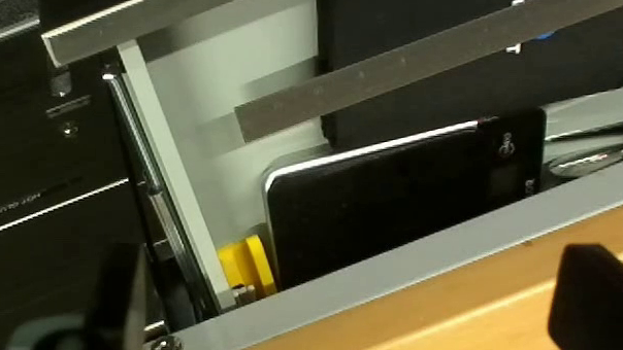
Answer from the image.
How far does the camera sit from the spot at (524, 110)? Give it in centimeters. approx. 51.4 cm
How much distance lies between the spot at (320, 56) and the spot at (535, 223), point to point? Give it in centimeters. approx. 17.2 cm
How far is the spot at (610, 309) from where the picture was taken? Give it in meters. approx. 0.146 m
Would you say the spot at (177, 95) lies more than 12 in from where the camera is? yes
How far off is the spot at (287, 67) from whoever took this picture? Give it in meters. approx. 0.463 m
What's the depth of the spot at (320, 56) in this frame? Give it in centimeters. approx. 46.0 cm
